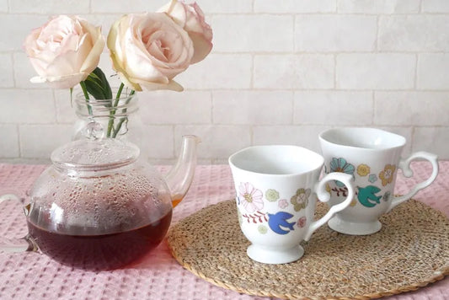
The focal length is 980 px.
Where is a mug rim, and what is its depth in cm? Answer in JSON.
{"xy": [276, 146], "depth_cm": 96.2}
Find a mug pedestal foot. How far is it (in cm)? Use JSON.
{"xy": [275, 254], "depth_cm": 91.6}
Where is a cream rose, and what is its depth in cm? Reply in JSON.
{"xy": [149, 50], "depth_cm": 86.0}
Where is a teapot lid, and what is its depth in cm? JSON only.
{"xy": [95, 154], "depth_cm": 90.7}
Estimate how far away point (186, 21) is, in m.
0.889
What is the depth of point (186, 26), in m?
0.890
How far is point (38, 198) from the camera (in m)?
0.905
